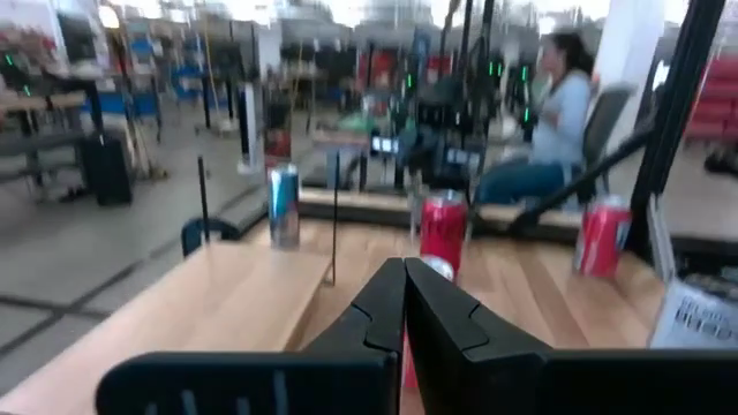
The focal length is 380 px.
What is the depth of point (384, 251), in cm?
66.5
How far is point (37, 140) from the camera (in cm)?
303.8
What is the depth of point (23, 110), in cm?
288.7
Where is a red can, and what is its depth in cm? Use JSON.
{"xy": [605, 219], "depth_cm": 56.7}
